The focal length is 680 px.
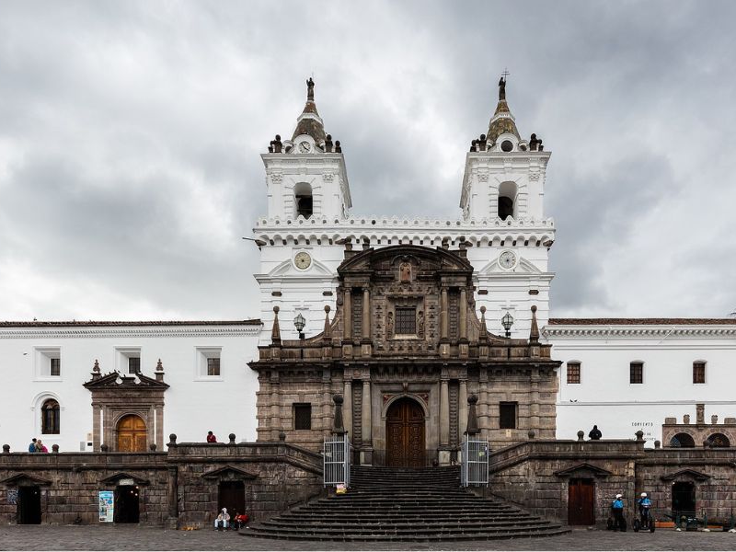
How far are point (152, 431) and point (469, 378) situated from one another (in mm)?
16747

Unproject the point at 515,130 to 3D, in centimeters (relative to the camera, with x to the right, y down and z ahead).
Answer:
(879, -868, 3976)

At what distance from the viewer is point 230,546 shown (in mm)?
23410

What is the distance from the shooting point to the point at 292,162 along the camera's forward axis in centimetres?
3893

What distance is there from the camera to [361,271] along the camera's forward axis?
1408 inches

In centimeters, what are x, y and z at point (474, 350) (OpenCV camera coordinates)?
(556, 391, 3501)

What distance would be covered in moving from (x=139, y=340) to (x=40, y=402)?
19.4 ft

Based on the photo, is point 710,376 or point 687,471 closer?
point 687,471

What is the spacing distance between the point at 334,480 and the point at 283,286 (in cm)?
1200

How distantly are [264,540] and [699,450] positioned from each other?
61.8 feet

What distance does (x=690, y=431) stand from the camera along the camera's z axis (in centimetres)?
3499

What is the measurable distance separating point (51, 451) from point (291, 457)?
1503 cm

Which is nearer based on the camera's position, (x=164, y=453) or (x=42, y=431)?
(x=164, y=453)

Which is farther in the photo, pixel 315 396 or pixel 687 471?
pixel 315 396

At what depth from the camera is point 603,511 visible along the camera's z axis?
2802 cm

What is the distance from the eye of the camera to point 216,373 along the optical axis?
37.2 metres

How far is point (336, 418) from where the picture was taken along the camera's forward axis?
31.6 meters

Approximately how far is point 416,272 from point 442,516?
544 inches

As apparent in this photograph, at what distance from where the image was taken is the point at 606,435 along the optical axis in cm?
3543

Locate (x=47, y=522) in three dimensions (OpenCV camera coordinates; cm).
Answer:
(-1395, 1073, 3019)

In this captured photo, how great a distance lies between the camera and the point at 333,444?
30007mm
